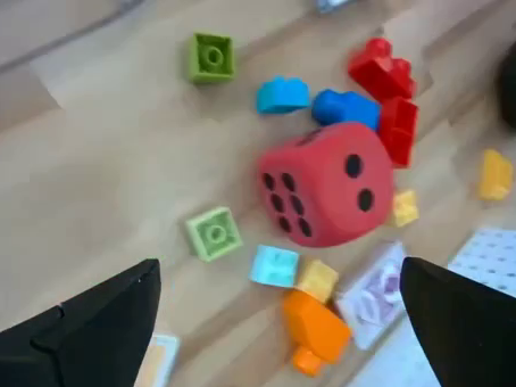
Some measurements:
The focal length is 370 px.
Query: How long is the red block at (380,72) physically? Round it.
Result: roughly 7 cm
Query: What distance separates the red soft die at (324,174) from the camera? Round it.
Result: roughly 26 cm
